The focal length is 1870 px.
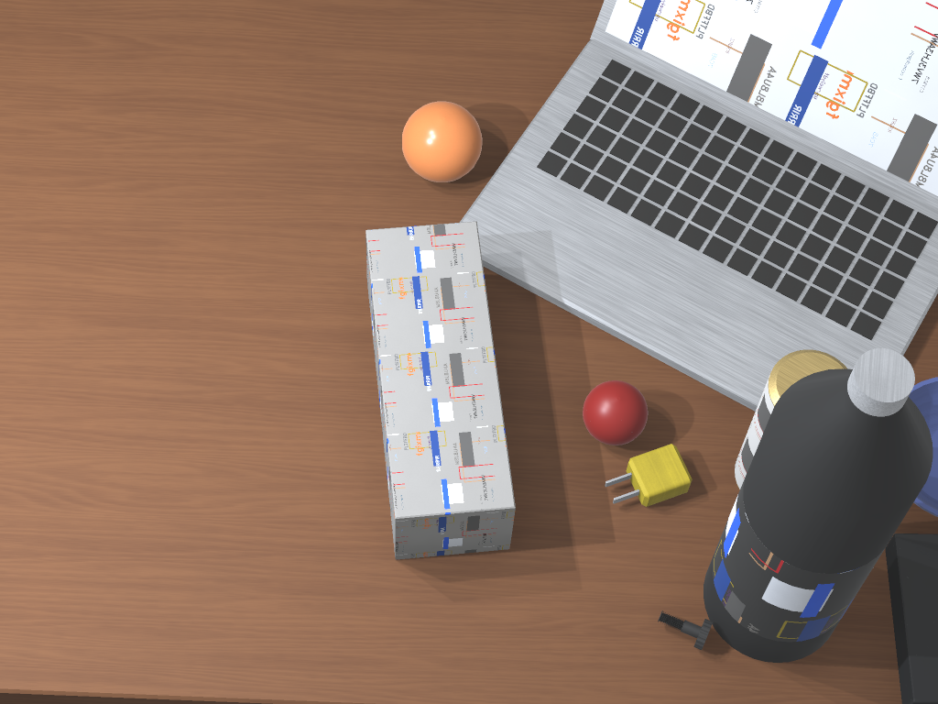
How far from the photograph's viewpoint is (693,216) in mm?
1309

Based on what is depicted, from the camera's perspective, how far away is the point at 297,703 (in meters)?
1.151

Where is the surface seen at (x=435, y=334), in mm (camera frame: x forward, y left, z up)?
(1195, 21, 11)

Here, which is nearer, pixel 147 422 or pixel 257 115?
pixel 147 422

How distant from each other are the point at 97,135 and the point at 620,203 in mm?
378

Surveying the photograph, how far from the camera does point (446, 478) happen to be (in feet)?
3.767

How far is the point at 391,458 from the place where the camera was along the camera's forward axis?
115.3 cm

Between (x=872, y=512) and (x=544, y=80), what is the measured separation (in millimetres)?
521

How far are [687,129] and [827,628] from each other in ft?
1.292

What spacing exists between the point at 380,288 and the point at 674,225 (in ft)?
0.747

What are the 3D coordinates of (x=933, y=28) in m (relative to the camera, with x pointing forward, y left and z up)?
(1.266, -0.315, 0.219)

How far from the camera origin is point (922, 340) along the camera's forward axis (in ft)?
4.214

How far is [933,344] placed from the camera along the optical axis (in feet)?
4.210

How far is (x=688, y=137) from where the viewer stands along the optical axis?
134.1 cm

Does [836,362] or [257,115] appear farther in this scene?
[257,115]

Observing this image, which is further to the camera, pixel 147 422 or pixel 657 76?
pixel 657 76

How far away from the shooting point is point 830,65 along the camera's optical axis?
4.294 feet

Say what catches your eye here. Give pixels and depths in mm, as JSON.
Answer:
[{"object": "box", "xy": [439, 391], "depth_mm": 1176}, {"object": "laptop", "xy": [733, 183], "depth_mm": 1323}]
